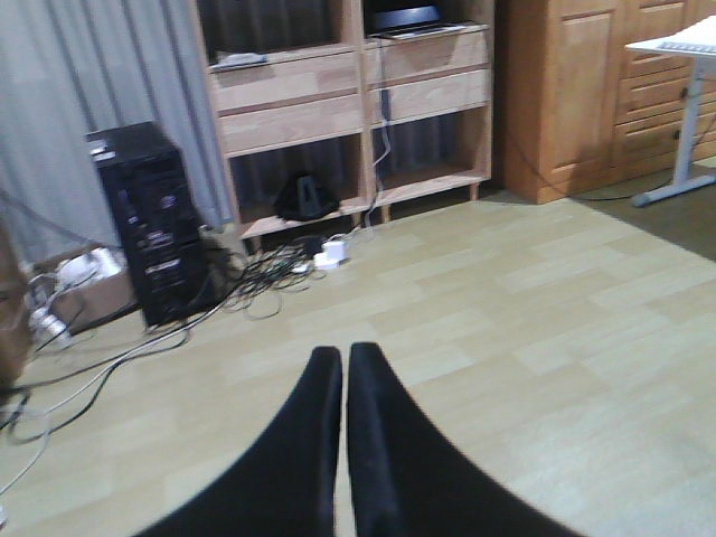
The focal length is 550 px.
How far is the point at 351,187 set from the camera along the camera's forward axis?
2.54m

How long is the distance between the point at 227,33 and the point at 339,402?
236.4 cm

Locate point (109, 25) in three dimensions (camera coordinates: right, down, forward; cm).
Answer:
(-90.3, -84.5, 213.5)

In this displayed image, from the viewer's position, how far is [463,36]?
221.7 centimetres

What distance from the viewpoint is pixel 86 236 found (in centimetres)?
237.1

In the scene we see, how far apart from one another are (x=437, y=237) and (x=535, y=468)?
1.19 meters

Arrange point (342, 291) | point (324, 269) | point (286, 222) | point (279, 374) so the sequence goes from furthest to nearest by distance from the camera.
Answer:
point (286, 222)
point (324, 269)
point (342, 291)
point (279, 374)

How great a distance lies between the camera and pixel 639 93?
2.44 meters

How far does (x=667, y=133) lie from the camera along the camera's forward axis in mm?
2608

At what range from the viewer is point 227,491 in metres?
0.08

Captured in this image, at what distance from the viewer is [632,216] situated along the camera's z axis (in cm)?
226.6

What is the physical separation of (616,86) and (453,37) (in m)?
0.76

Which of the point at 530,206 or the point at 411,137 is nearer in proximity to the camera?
the point at 530,206

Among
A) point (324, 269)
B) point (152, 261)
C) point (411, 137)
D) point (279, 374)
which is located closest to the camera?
point (279, 374)

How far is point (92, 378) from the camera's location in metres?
1.68

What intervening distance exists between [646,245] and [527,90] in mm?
793

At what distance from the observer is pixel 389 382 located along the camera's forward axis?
104 millimetres

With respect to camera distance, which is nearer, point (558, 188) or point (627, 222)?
point (627, 222)

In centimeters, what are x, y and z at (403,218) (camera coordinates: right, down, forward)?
(26.4, -12.2, 250.4)

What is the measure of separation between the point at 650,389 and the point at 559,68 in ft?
4.47

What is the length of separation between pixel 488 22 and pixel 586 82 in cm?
48.0

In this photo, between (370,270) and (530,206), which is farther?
(530,206)

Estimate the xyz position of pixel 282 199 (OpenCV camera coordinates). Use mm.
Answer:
(-266, -195, 2344)
